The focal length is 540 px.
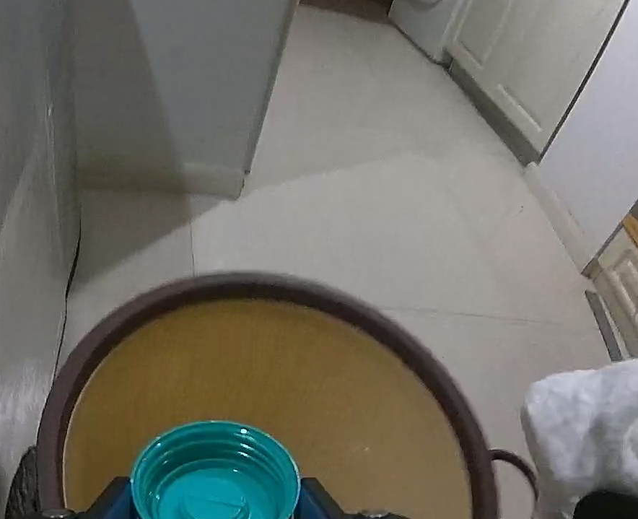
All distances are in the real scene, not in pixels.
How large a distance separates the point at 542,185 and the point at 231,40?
1209mm

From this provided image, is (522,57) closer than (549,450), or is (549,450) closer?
(549,450)

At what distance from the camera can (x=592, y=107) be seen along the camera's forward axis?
1532 millimetres

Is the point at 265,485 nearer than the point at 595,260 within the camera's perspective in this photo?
Yes

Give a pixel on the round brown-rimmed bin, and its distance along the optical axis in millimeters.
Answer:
(448, 391), 320 millimeters

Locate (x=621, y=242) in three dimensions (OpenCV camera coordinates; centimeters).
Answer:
(89.2, -9.2, 141.4)

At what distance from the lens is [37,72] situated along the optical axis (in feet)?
1.725

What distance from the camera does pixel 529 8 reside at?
5.939ft

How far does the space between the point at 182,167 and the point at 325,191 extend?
0.372 metres

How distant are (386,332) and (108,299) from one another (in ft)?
2.285

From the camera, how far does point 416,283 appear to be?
3.953 ft

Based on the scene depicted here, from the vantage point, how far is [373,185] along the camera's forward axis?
1.430 meters

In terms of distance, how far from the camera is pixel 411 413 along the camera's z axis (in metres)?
0.338

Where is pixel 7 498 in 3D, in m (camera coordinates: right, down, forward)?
(-0.292, 0.220, 0.411)

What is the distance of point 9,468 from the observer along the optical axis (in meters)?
0.428

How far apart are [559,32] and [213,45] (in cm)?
134.1

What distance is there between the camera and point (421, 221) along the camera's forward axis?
4.556 ft

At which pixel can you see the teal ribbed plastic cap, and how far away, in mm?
[216,507], 142 mm

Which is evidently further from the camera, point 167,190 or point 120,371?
point 167,190
